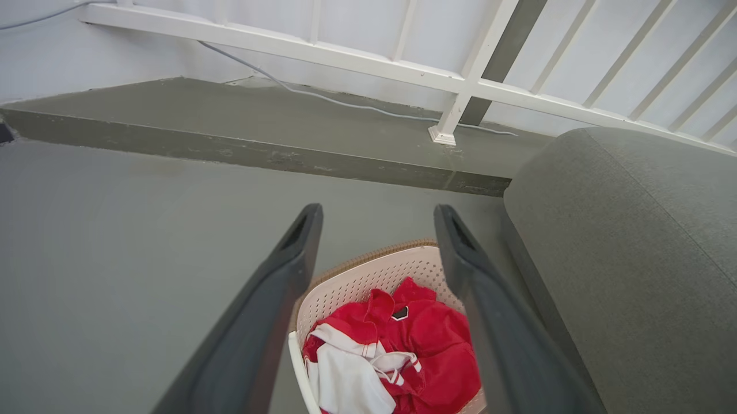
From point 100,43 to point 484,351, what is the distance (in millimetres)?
888

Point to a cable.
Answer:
(345, 104)

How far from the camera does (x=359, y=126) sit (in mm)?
789

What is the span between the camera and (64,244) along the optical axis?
452 millimetres

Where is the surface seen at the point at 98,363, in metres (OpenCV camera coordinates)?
(-0.365, 0.225, 0.358)

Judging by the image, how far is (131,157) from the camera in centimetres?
61.4

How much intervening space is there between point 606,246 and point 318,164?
1.871ft

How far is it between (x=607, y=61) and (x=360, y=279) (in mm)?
1097

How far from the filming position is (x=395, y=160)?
0.71 meters

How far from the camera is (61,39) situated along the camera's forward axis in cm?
53.0

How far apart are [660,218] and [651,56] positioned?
31.92 inches

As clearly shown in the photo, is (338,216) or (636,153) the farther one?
(338,216)

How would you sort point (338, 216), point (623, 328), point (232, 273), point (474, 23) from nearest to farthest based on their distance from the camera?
point (623, 328) < point (232, 273) < point (338, 216) < point (474, 23)

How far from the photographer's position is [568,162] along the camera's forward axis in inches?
19.42

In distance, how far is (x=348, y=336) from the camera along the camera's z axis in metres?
0.42

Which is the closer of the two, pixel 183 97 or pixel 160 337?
pixel 160 337

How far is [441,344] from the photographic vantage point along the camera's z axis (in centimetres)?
42.9

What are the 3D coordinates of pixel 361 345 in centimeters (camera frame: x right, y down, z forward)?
(-0.9, 21.8, 41.3)

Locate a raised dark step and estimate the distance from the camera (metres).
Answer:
[258, 155], 0.657 metres
